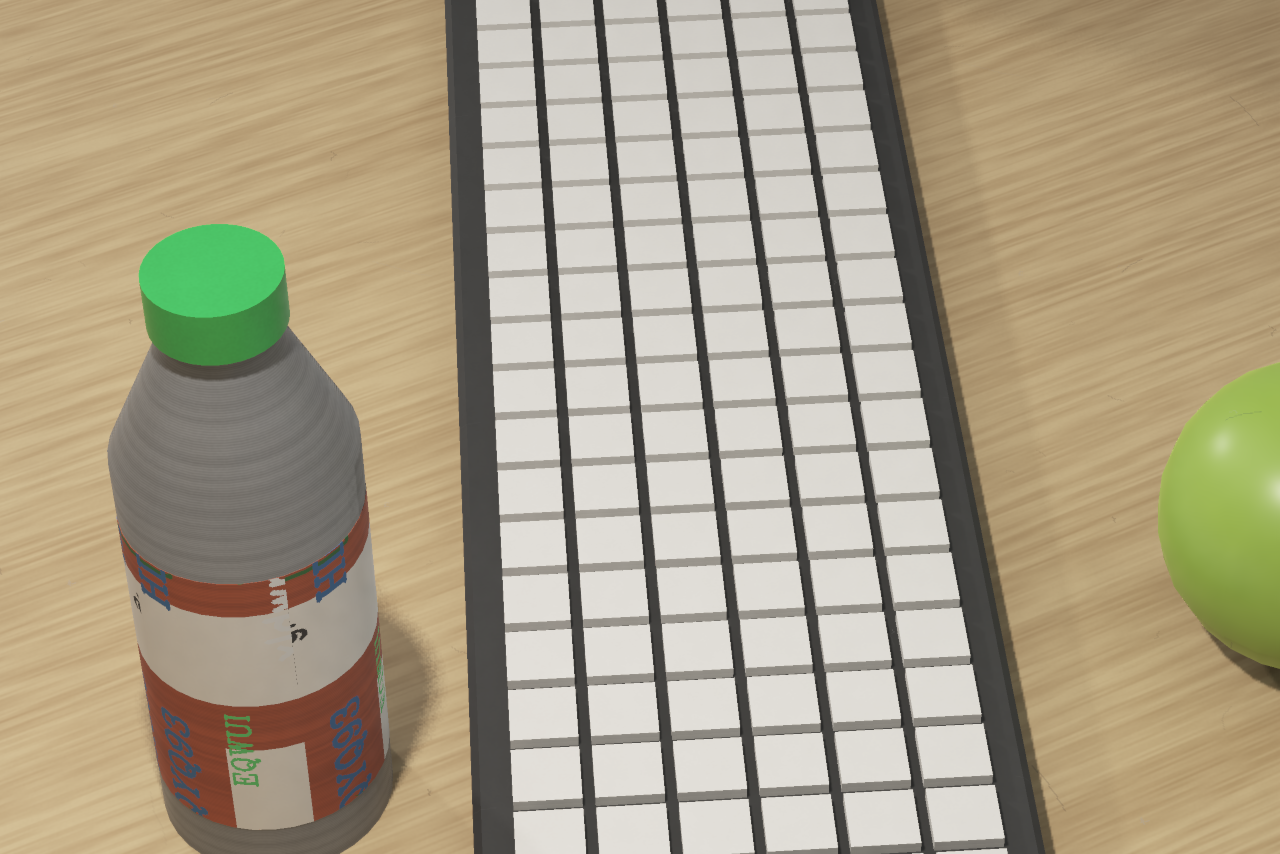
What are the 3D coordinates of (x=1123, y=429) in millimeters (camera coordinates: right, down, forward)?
(128, 1, 876)

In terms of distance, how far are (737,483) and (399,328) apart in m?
0.123

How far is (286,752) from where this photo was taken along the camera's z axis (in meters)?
0.742

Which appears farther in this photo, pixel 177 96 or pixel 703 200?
pixel 177 96

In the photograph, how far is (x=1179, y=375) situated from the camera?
891 mm

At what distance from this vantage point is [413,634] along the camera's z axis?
0.824 meters

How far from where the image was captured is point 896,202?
3.034 feet

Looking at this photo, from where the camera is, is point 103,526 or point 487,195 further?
point 487,195

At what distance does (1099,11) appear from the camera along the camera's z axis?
101.4 cm

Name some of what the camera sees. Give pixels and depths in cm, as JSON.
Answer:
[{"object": "keyboard", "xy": [712, 446], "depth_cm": 85.2}]

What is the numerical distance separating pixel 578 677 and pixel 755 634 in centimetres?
4.4

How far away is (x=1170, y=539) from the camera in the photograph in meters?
0.792

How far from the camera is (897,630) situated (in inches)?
31.62

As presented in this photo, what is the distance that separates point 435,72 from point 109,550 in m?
0.216

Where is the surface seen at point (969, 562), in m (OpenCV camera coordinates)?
(0.082, 0.034, 0.820)

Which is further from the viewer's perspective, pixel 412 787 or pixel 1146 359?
pixel 1146 359

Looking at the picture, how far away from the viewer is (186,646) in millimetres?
721

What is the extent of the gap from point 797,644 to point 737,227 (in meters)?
0.159
